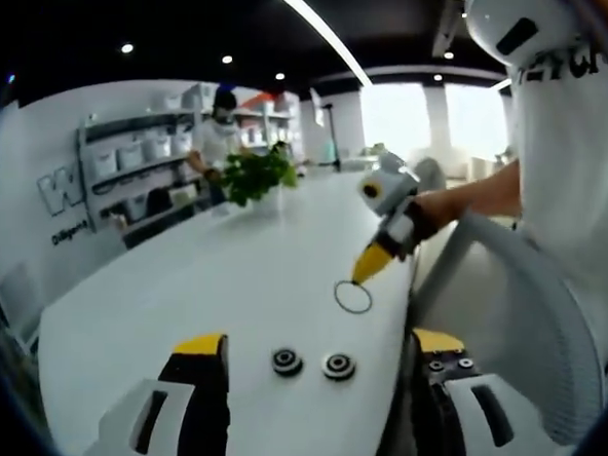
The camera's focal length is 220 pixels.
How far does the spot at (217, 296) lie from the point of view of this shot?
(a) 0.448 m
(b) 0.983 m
a
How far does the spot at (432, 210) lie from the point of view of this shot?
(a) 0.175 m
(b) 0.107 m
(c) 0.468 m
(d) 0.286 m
d
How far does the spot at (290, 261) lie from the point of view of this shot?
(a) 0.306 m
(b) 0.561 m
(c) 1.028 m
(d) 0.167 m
b
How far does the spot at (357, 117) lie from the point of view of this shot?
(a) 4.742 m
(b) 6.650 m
a
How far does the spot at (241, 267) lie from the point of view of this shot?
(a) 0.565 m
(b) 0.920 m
a
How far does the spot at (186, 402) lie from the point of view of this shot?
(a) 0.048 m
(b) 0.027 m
a
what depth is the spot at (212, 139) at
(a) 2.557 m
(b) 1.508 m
b
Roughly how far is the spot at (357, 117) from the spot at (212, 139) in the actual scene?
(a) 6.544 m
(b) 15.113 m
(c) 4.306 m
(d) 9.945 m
c
